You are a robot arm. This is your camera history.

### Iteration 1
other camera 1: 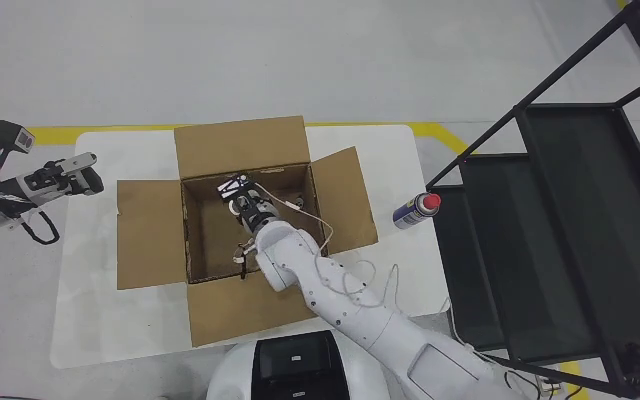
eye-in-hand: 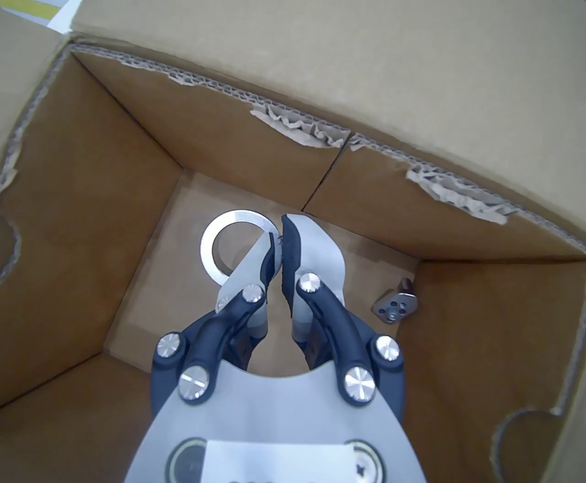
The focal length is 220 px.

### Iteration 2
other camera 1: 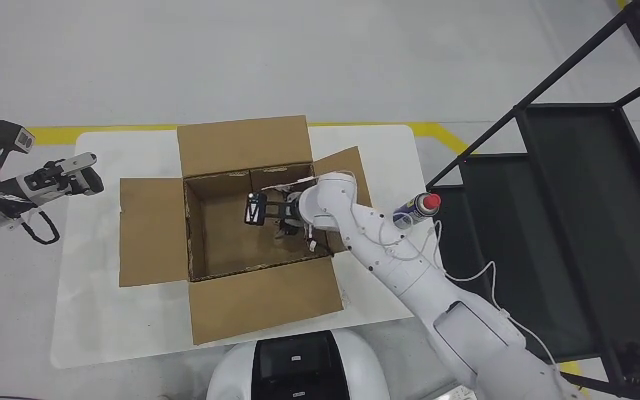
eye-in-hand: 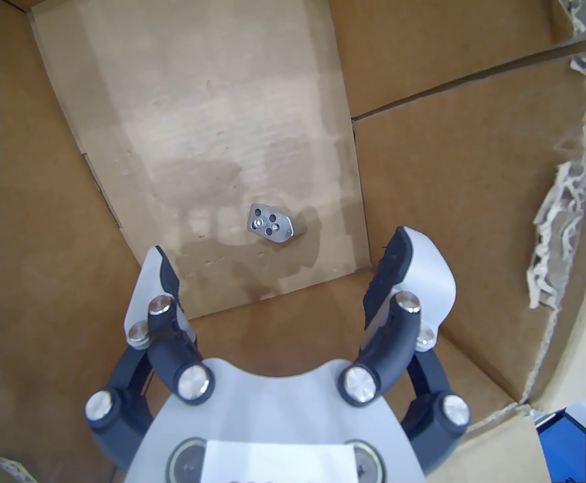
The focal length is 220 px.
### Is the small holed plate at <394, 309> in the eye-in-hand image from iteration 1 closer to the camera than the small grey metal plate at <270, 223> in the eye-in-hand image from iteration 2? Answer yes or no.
no

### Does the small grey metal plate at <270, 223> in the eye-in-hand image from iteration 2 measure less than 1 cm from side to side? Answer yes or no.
no

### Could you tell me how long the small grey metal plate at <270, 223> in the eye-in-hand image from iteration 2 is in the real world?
4.4 cm

